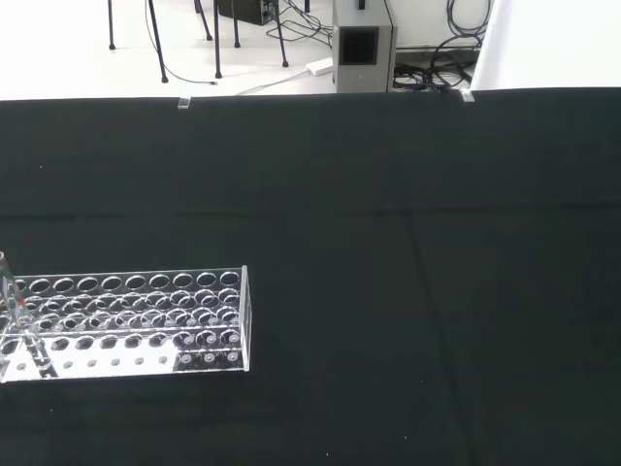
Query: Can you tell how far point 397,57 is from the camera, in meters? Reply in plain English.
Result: Point 397,57 sits about 2.46 m away.
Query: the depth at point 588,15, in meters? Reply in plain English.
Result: 1.28 m.
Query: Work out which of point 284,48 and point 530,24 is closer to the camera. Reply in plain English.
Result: That would be point 530,24.
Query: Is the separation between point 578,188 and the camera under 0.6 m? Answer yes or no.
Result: No
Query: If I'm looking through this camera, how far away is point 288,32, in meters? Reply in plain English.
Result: Around 2.93 m.
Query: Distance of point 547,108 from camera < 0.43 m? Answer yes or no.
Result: No
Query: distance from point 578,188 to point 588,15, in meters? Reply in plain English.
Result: Looks like 0.63 m.
